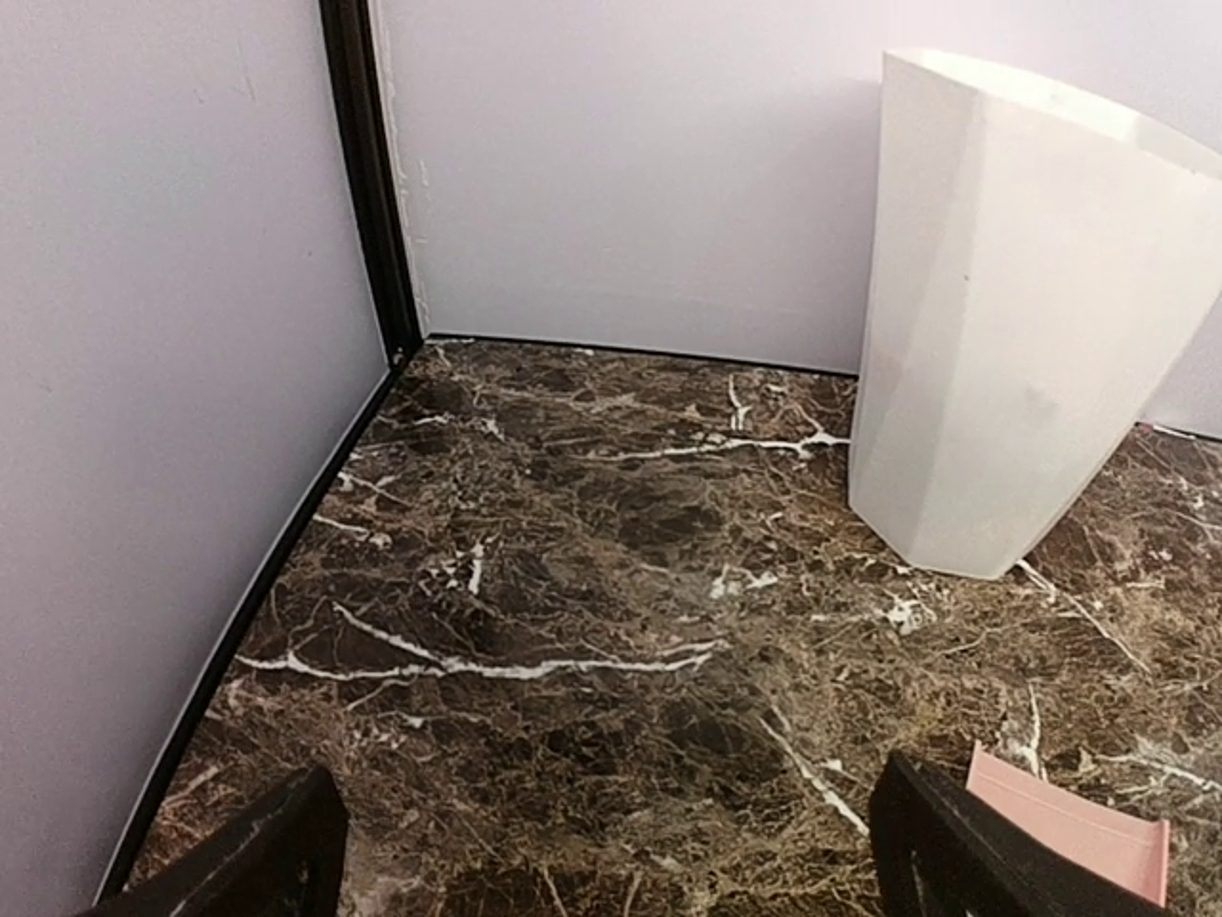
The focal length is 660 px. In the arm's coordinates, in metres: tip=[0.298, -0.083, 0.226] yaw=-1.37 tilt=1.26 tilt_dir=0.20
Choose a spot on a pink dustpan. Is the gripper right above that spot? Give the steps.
Pink dustpan: pixel (1089, 822)
Where the gripper would land: below the image
Gap right in the image ≈ 0.269 m
Gap up in the image ≈ 0.021 m
Image right, in the arm's axes = (cos(yaw), sin(yaw)) = (cos(-1.37), sin(-1.37)) = (0.199, -0.980)
Image up, in the arm's axes = (-sin(yaw), cos(yaw)) = (0.980, 0.199)
Move = gap right · image right + gap up · image up = 0.269 · (0.199, -0.980) + 0.021 · (0.980, 0.199) = (0.074, -0.259) m
Target = tip + move = (0.298, -0.083) + (0.074, -0.259) = (0.372, -0.342) m
Length of the move = √(0.074² + (-0.259)²) = 0.269 m
Lined up (within 0.02 m)? 0.269 ≥ 0.02, so no
